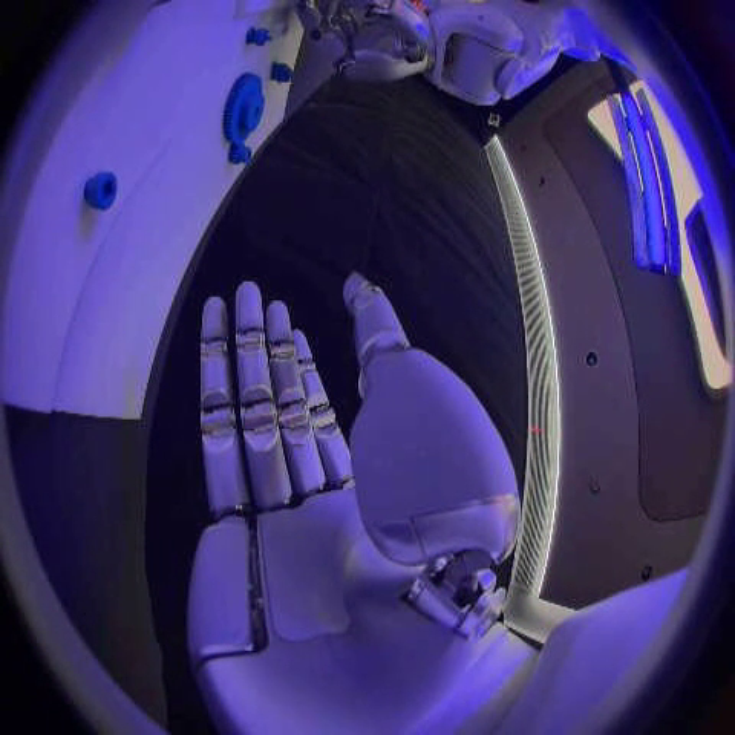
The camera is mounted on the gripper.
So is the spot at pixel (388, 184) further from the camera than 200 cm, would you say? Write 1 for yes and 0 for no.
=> 0
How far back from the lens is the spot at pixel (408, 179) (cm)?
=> ~86.9 cm.
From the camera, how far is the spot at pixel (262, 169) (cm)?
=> ~52.0 cm.
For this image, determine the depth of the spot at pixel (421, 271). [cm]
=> ~79.1 cm.
